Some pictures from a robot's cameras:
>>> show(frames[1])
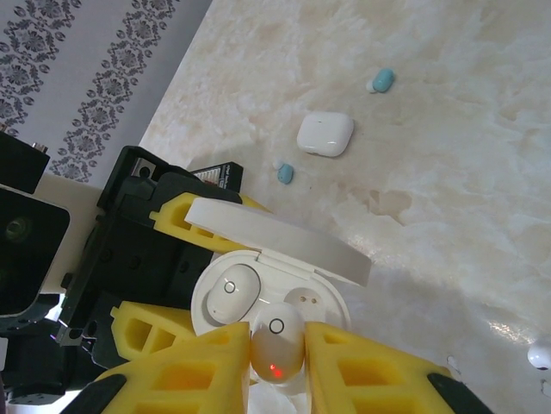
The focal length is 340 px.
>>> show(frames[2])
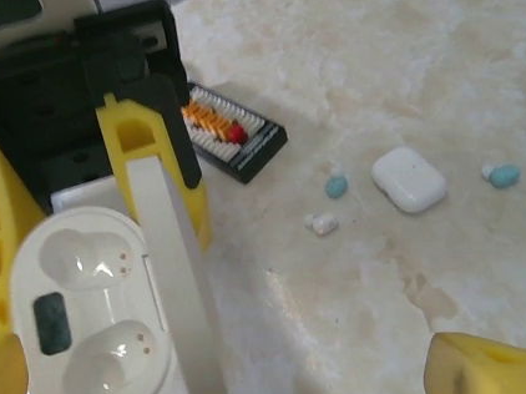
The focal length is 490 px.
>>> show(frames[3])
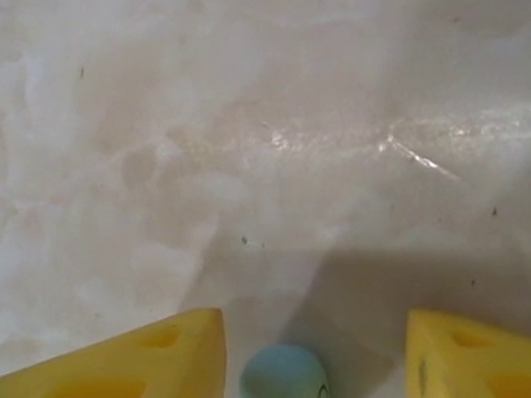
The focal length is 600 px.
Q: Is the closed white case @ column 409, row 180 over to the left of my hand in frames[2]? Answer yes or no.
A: no
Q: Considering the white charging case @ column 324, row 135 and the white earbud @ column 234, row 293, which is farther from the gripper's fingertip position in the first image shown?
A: the white charging case
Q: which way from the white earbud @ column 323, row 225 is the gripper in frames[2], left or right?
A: left
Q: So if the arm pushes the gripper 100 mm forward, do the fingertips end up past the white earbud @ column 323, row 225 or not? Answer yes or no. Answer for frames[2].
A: no
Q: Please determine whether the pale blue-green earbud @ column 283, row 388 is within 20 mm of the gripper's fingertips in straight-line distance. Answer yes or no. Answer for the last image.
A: yes
